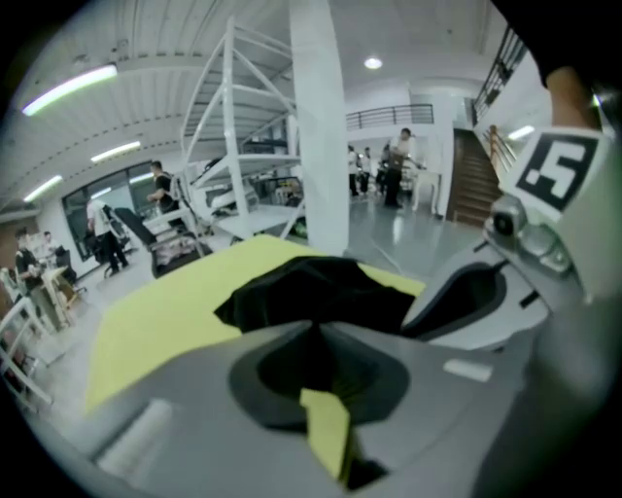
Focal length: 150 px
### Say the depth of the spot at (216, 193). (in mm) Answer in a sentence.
Relative to the camera, the spot at (216, 193) sits at a depth of 3949 mm.

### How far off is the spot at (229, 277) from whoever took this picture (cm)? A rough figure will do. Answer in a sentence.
Along the camera's viewing axis, the spot at (229, 277) is 33 cm out.

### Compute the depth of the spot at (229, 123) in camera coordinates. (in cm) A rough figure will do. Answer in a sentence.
The distance between the lens and the spot at (229, 123) is 51 cm.

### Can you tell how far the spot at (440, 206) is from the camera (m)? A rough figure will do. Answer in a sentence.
The distance from the camera to the spot at (440, 206) is 1.93 m.

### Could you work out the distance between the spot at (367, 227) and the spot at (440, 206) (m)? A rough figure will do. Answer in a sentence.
Measured in 3D, the distance from the spot at (367, 227) to the spot at (440, 206) is 1.56 m.

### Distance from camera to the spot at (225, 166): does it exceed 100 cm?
No

